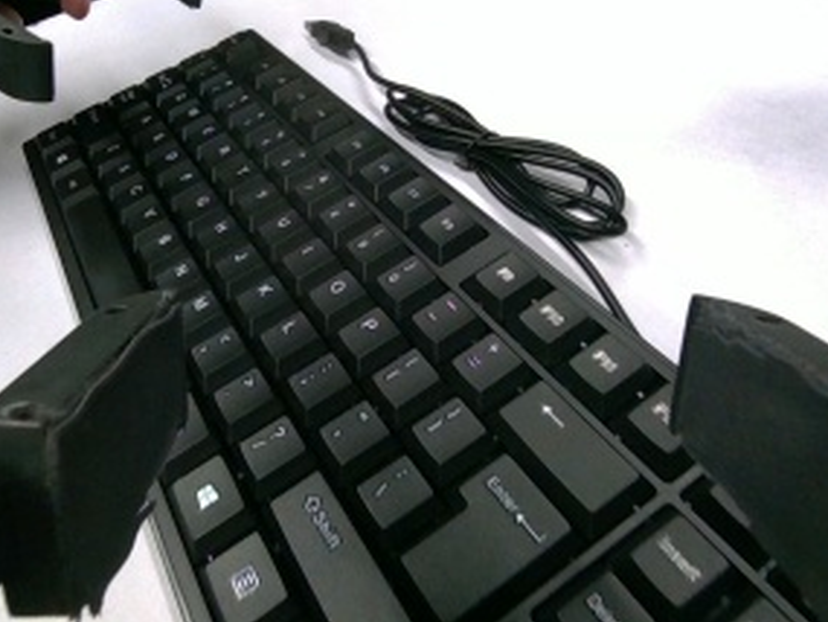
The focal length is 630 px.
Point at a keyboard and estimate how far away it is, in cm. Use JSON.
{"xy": [431, 472], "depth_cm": 15.0}
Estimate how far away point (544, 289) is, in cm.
17.7
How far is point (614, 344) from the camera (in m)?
0.157
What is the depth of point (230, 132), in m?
0.269
